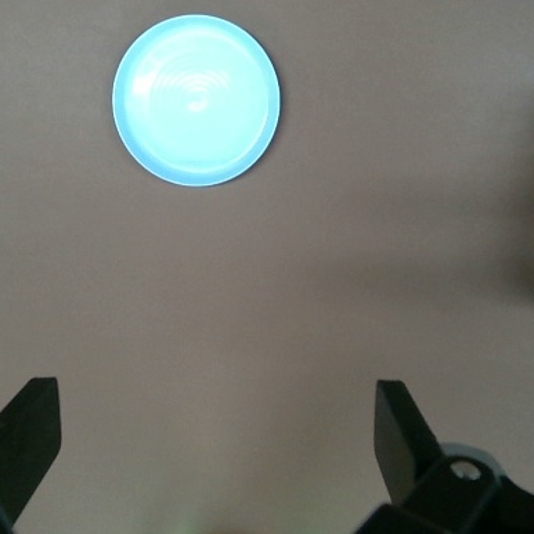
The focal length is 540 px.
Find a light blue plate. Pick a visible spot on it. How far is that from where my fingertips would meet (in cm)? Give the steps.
Where the fingertips would meet: pixel (217, 410), depth ≈ 16.4 cm
Light blue plate: pixel (195, 101), depth ≈ 59.4 cm
Forward = object depth - fingertip depth = 59.4 - 16.4 = 43.0 cm
Right of the fingertips ≈ -5.0 cm
Down from the fingertips ≈ -18.0 cm
Distance = √(forward² + right² + down²) = √(43.0² + (-5.0)² + (-18.0)²) = 46.9 cm
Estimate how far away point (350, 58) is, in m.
0.586
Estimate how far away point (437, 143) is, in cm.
59.5
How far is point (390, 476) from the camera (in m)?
0.133
